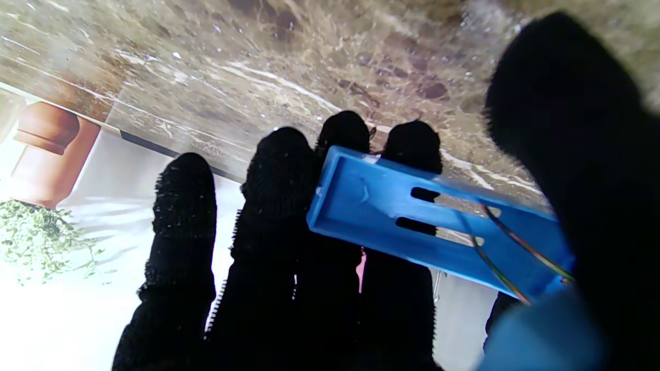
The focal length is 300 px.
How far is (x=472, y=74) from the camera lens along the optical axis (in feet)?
0.365

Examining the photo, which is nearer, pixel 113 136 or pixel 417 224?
pixel 417 224

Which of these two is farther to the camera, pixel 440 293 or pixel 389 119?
pixel 440 293

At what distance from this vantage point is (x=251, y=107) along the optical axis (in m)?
0.201

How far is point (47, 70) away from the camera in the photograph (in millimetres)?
258

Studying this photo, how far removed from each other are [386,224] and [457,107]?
0.238 ft

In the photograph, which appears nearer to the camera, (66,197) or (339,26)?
(339,26)

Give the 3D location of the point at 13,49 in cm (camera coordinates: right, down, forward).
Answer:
(-26.6, -11.5, 22.9)

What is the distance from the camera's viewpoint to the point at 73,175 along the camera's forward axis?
0.477 m

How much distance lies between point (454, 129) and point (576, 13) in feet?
0.245

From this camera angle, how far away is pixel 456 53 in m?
0.104

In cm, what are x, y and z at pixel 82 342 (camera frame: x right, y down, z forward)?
(-40.8, 26.1, 46.5)

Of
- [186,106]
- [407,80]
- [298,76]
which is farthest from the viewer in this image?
[186,106]

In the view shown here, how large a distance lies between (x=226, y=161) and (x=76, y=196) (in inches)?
11.62

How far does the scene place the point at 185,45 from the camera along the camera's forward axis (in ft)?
0.487

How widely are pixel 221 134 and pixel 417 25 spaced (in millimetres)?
235

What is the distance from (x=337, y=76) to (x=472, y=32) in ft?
0.196

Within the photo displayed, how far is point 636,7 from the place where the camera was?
7.4 cm

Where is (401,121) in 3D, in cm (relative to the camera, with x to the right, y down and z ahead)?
(3.7, -3.4, 15.9)

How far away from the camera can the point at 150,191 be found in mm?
538

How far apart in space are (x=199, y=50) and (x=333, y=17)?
84mm

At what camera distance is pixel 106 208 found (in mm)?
501

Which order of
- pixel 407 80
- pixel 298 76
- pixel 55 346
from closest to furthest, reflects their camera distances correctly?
pixel 407 80 → pixel 298 76 → pixel 55 346
